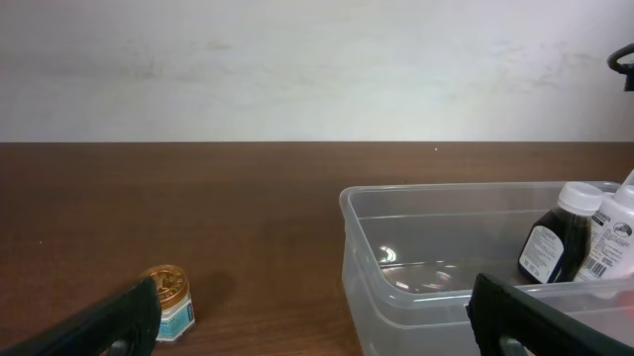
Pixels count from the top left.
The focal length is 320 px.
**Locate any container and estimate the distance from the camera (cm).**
(169, 296), 24.0 cm

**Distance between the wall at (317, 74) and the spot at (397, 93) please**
16.4 cm

